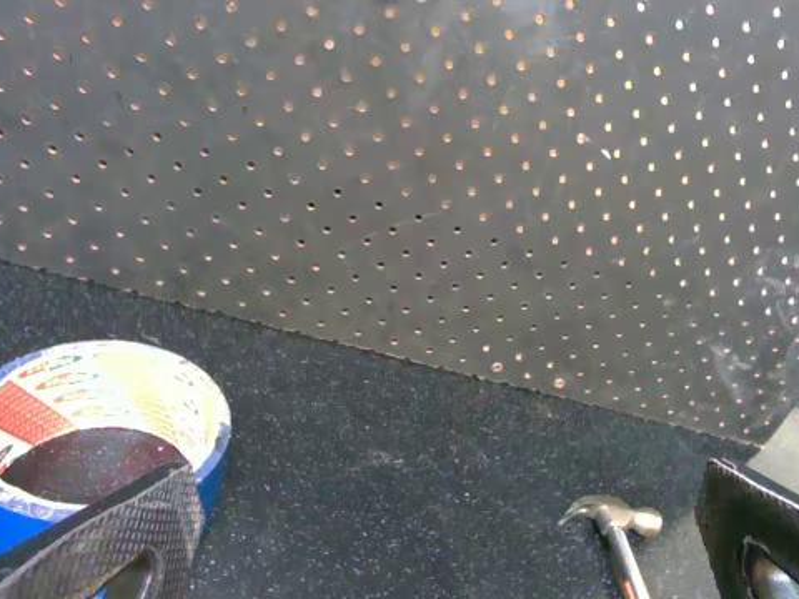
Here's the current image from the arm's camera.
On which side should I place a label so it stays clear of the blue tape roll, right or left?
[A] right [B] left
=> [A] right
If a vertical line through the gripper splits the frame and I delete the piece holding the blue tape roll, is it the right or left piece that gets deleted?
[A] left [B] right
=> [A] left
